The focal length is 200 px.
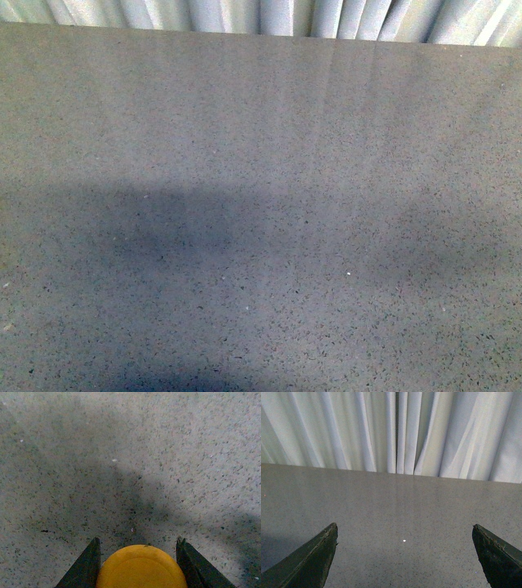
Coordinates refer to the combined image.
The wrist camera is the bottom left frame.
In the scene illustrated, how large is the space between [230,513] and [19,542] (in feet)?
0.602

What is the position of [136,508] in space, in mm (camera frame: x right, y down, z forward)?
(5, 16, 179)

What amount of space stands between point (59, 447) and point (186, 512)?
141mm

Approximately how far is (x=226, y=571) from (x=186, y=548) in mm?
93

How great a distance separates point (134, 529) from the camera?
0.563 feet

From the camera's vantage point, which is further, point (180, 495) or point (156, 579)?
point (180, 495)

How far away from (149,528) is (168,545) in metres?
0.021

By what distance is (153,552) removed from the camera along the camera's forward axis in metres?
0.085

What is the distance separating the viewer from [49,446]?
0.210 meters

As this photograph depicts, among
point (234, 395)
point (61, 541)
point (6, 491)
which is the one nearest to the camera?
point (61, 541)

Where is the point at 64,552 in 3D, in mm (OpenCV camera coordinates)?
(-56, 52, 165)

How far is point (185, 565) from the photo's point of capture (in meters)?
0.086

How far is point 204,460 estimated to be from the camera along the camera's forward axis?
198 millimetres

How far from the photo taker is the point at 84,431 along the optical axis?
21.7 centimetres

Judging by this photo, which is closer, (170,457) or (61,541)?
(61,541)

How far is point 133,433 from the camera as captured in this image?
21.4 centimetres

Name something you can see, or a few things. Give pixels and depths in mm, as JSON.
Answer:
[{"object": "yellow button", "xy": [142, 584], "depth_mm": 78}, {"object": "speckled grey table", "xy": [83, 452], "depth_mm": 206}]

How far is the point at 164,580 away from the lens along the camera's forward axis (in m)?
0.079
